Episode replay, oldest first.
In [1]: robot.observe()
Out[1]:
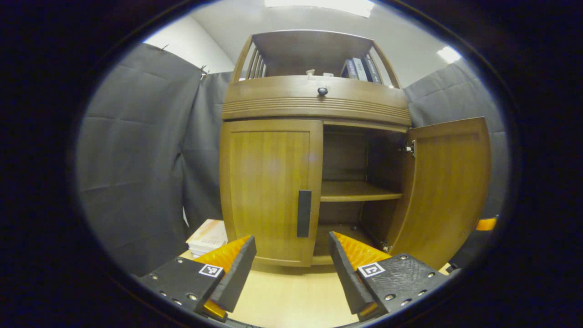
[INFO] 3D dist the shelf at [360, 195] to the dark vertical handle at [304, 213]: 17.9 cm
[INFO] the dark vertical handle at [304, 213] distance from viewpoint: 35.8 cm
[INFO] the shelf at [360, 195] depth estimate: 39.1 cm
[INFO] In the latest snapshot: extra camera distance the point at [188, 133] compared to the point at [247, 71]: 40.7 cm
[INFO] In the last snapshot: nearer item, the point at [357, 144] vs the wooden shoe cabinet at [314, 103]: The wooden shoe cabinet at [314, 103]
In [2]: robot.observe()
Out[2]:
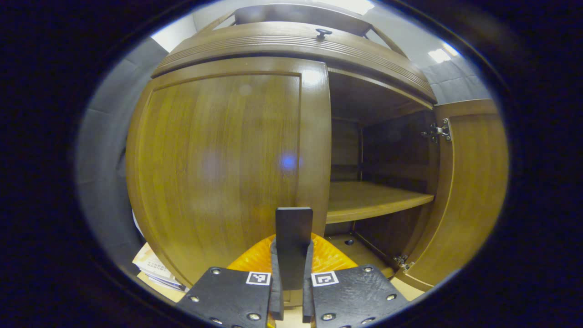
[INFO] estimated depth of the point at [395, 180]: 35.8 cm
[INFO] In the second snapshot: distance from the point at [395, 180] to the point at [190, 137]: 49.0 cm
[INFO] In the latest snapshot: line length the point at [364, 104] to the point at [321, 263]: 37.5 cm
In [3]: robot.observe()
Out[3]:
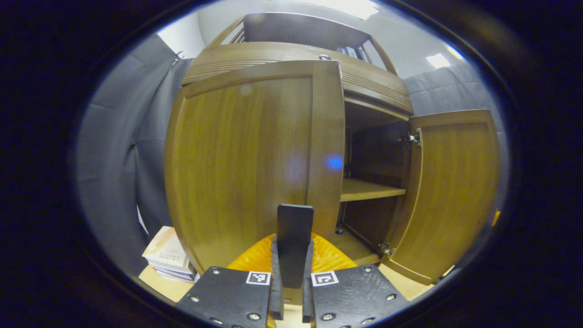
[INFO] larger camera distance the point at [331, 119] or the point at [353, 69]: The point at [353, 69]
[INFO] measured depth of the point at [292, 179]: 15.3 cm
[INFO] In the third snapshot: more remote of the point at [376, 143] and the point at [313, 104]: The point at [376, 143]
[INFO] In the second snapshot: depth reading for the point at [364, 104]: 30.0 cm
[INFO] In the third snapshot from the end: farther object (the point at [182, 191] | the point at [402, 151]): The point at [182, 191]
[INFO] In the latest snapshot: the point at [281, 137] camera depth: 15.3 cm
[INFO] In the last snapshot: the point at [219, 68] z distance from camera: 20.2 cm
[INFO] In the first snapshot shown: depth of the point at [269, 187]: 37.7 cm
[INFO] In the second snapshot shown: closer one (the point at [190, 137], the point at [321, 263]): The point at [321, 263]
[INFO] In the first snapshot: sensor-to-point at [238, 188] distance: 38.2 cm
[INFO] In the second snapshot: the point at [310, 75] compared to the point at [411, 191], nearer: The point at [310, 75]
